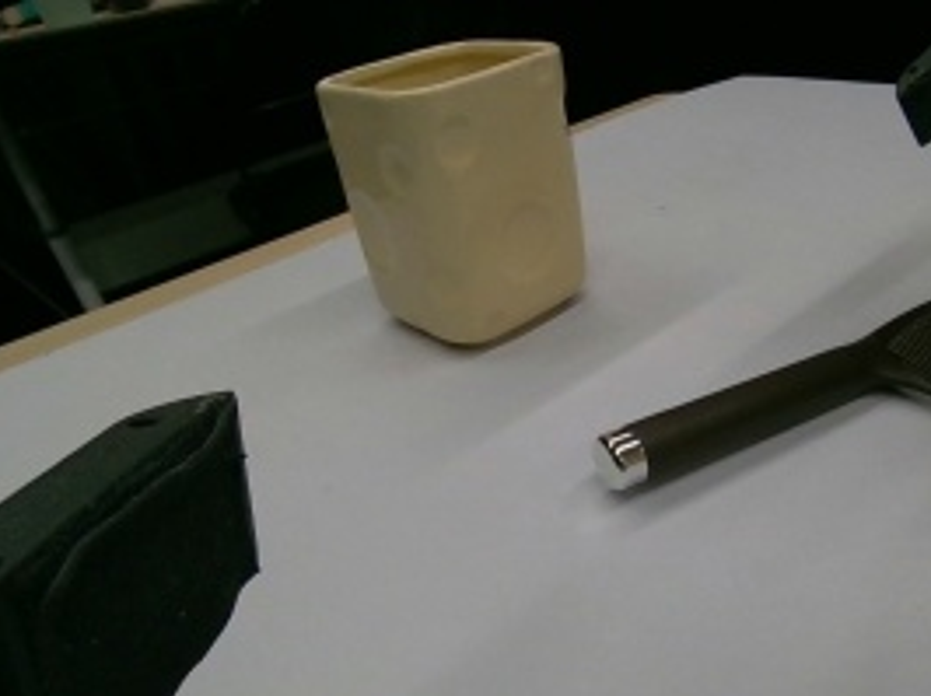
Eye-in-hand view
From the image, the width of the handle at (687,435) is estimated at 0.020 m.
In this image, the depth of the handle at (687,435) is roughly 0.240 m.
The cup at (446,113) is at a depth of 0.276 m.
